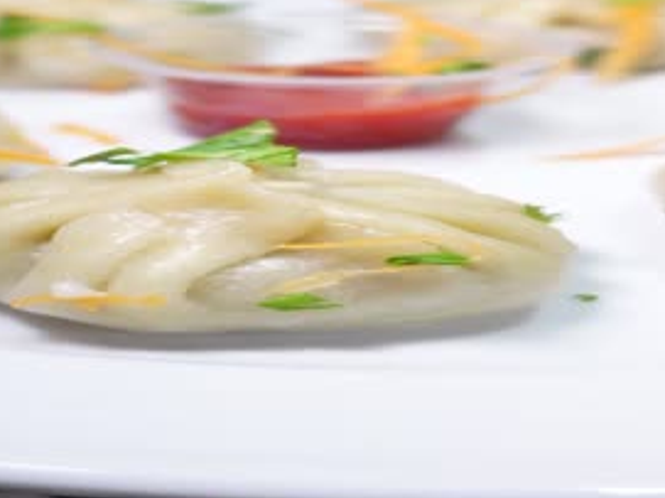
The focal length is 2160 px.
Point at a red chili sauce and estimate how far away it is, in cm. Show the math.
Location: (325, 106)
Endpoints: (170, 101), (472, 109)
Size in pixels = sqrt((472 - 170)^2 + (109 - 101)^2) = 302 px
Actual size ≈ 4.1 cm
Distance = focal length * actual size / size in pixels = 2160 * 4.1 / 302 = 29.3 cm
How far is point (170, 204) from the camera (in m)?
0.232
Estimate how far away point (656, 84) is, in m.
0.323
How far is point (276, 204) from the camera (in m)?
0.231
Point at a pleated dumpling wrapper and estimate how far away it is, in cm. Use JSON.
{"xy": [239, 241], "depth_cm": 22.8}
